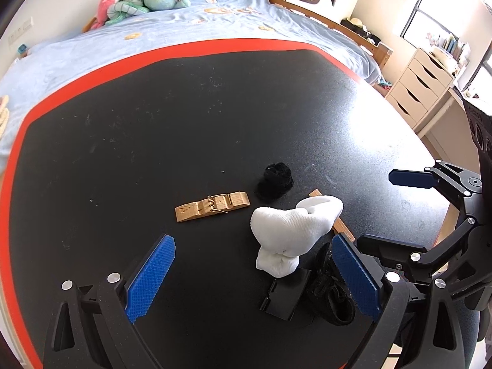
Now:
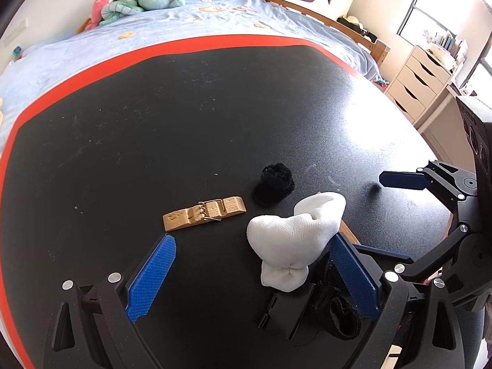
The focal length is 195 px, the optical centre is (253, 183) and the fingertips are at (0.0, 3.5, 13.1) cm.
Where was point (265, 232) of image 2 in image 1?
[265, 222]
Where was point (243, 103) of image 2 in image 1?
[247, 107]
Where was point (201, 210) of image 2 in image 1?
[210, 203]
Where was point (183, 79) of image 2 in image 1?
[191, 82]
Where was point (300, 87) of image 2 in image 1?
[301, 92]
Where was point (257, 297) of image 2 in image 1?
[258, 281]
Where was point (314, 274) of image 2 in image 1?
[312, 263]
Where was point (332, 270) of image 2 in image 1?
[331, 261]
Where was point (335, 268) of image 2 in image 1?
[333, 262]
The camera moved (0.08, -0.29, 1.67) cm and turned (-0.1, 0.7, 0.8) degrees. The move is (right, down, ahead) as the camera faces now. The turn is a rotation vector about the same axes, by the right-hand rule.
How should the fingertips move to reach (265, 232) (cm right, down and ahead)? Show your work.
In image 1: (265, 222)
Lens distortion: small
With the camera's turn undone = (265, 222) rotated by (0.1, -0.7, -0.8) degrees = (263, 221)
Shift in y = 221 − 232 = -11 px
Pixels from centre = 221 − 183 = 38 px
Depth = (focal length × move down − pixels from centre × move ahead) ÷ shift = (195 × (-0.29) − 38 × 1.67) ÷ (-11) = (-56.55 − 63.46) ÷ (-11) = -120.01 ÷ (-11) = 10.9 cm
Right of the camera = (x − centre x) × depth ÷ focal length = (265 − 253) × 10.9 ÷ 195 = 0.7 cm
Down from the camera = (y − centre y) × depth ÷ focal length = (232 − 183) × 10.9 ÷ 195 = 2.7 cm
From the fingertips = (right, down, depth) − fingertips = (0.7, 2.7, 10.9) − (0.0, 3.5, 13.1) = (0.7, -0.8, -2.2) cm
Between the fingers? maybe
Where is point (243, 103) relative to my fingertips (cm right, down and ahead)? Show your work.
In image 1: (247, 107)
Lens distortion: small
With the camera's turn undone = (247, 107) rotated by (0.1, -0.7, -0.8) degrees = (244, 107)
Shift in y = 107 − 103 = 4 px, too small to triangulate
Depth by eye ≈ 20.3 cm
Right of the camera ≈ -1.1 cm
Down from the camera ≈ -8.7 cm
From the fingertips = (right, down, depth) − fingertips = (-1.1, -8.7, 20.3) − (0.0, 3.5, 13.1) = (-1.1, -12.2, 7.2) cm
Between the fingers? no
